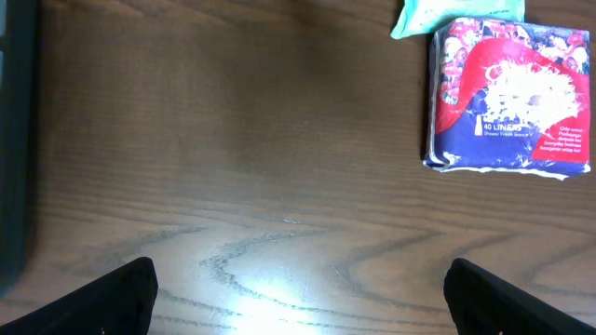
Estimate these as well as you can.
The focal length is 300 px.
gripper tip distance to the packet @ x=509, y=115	23.2 centimeters.
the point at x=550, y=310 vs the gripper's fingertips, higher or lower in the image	Lower.
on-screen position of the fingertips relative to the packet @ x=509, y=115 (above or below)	Below.
